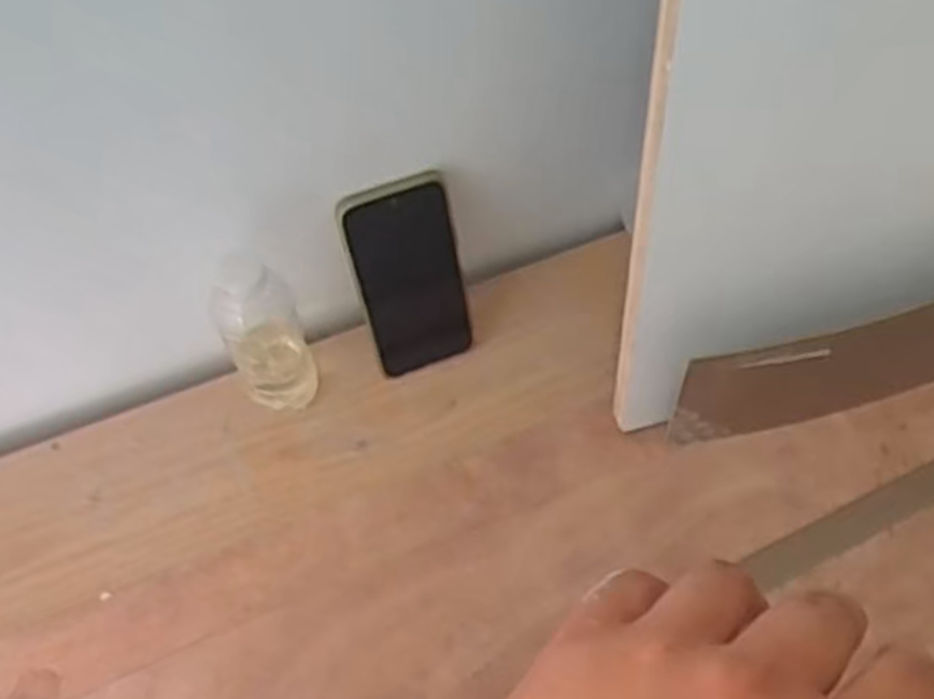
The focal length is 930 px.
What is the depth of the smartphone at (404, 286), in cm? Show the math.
Edges: (385, 184), (439, 361)
Actual size across the line of sight ≈ 13.9 cm
Size in the image = √((439 − 385)² + (361 − 184)²) = 185 px
Depth = focal length × actual size ÷ size in the image = 930 × 13.9 ÷ 185 = 69.9 cm
